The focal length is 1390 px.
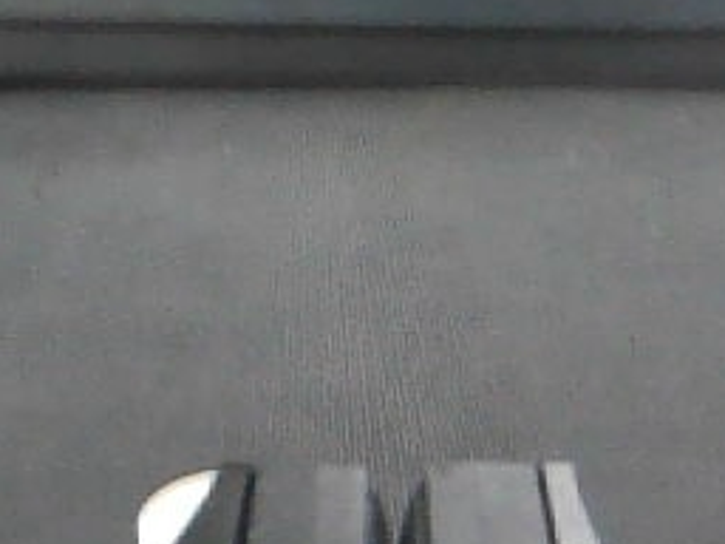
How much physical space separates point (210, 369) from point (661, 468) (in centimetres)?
17.0

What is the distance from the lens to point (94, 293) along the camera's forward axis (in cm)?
59.6

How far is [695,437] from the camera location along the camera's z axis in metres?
0.482

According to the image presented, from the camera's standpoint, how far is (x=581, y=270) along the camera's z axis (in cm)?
62.4

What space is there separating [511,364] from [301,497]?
1.429 ft

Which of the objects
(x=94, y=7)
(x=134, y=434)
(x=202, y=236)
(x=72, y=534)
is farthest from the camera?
(x=94, y=7)

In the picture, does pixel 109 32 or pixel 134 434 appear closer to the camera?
pixel 134 434

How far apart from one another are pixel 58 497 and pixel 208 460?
5.0 cm

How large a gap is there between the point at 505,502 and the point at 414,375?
1.382 ft

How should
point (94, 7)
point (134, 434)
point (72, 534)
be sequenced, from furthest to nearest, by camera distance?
point (94, 7), point (134, 434), point (72, 534)

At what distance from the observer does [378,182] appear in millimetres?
736

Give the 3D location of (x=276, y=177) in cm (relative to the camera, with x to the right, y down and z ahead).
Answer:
(-4.6, -5.1, 74.6)

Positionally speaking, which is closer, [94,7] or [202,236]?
[202,236]

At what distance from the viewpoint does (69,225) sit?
2.222ft

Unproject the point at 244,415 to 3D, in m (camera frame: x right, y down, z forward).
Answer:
(-0.041, 0.050, 0.493)

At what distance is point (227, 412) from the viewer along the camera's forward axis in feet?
1.627

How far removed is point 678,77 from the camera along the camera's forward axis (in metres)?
0.928

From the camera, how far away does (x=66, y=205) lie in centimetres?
70.6

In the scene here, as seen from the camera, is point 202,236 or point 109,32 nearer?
point 202,236

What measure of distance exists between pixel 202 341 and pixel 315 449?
9.9 centimetres

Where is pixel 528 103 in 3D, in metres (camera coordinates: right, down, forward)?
(0.106, -0.108, 0.886)

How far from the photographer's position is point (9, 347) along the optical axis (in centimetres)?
54.7

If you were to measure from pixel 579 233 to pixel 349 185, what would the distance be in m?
0.133
